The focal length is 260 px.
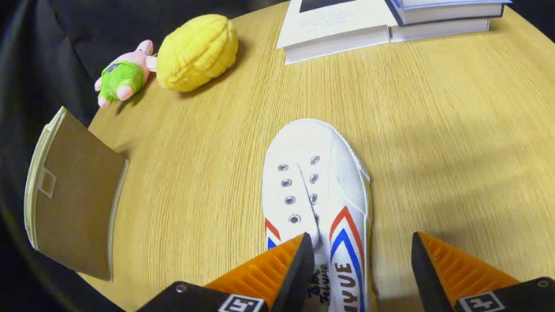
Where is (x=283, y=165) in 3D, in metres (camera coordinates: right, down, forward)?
(0.005, 0.009, 0.214)

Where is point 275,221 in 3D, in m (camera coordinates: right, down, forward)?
(-0.004, 0.056, 0.191)

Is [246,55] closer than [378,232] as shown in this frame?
No

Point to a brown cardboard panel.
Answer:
(75, 206)

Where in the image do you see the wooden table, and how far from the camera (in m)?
(482, 140), 0.183 m

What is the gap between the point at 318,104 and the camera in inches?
11.70

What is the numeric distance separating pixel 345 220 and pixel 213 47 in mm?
354

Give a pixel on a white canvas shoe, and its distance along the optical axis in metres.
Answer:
[322,211], 0.176 metres

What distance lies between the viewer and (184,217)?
0.295 metres

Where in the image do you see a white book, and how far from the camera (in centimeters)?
[337, 20], 33.3 centimeters

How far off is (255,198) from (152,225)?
6.90 inches

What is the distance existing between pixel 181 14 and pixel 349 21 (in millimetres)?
635

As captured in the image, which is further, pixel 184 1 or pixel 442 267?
pixel 184 1

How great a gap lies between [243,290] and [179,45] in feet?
1.301

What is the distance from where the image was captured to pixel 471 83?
0.714ft

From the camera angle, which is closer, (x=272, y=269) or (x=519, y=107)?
(x=272, y=269)

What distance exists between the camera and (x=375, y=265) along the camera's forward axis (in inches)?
7.00

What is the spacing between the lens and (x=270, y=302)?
8.8 cm

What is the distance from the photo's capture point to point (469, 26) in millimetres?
244

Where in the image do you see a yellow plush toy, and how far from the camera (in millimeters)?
(195, 52), 365 millimeters

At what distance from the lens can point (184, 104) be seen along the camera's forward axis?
0.438 m

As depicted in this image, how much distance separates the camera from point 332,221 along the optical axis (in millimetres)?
166
